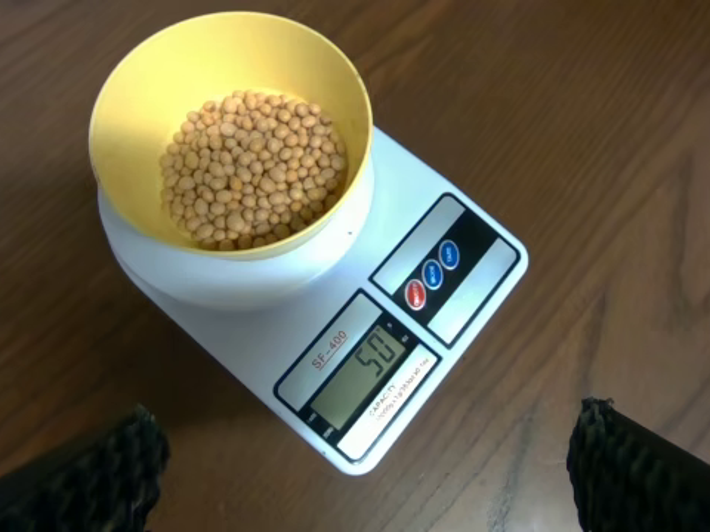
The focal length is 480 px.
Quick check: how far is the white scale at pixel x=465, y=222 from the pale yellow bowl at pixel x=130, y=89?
About 17.6 cm

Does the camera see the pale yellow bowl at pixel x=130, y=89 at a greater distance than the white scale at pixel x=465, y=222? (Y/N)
N

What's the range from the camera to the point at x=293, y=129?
About 24.2 cm

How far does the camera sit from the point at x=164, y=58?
About 22.6 cm

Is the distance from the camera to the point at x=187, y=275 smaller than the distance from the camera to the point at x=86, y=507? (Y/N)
N

